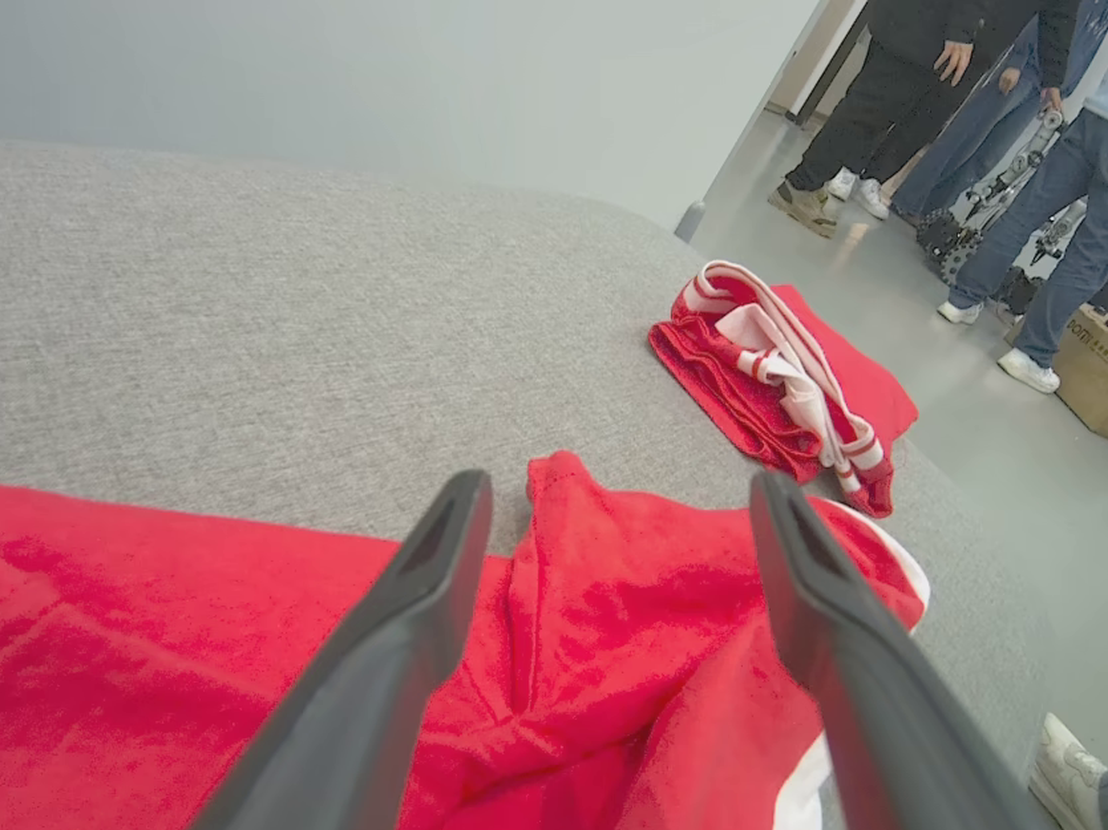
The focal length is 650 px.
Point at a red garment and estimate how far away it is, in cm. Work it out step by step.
Location: (809, 407)
Edge pixels: (681, 293), (891, 477)
Span in the image = sqrt((891 - 681)^2 + (477 - 293)^2) = 279 px
Actual span ≈ 14.7 cm
Distance from the camera = focal length * actual span / span in the image = 650 * 14.7 / 279 = 34.2 cm
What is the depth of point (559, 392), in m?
0.29
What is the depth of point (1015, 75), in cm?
308.5
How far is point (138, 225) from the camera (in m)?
0.25
